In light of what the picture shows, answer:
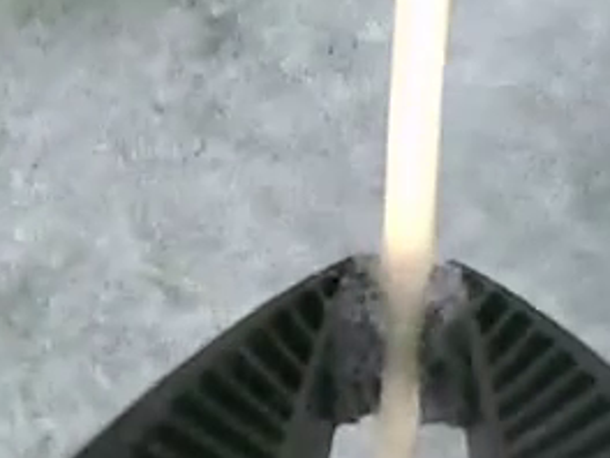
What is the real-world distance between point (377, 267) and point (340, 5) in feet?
0.260

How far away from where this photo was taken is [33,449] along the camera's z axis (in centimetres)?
21.2

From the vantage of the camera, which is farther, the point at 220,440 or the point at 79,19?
the point at 79,19

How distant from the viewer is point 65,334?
20.8cm

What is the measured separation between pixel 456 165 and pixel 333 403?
0.296ft

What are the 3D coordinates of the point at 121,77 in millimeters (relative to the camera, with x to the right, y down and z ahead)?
(-34, -28, 201)

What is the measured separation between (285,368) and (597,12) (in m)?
0.111

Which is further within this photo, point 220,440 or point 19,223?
point 19,223

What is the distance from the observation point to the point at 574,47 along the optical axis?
0.635ft

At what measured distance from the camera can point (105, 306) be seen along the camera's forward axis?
20.6 centimetres

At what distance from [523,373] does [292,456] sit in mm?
26

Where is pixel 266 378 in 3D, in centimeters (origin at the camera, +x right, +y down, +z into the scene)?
(-0.4, 1.5, 11.2)

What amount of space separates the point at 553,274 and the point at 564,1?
53 mm

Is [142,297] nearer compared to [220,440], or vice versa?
[220,440]

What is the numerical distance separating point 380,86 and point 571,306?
0.056 metres

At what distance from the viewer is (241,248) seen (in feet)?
0.667

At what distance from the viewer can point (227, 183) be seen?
20.2 cm

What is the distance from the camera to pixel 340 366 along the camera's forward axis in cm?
11.9

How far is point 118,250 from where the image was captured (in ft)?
0.673

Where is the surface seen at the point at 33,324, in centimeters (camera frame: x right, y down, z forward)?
(-5.0, 1.7, 20.8)

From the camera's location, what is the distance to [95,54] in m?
0.201
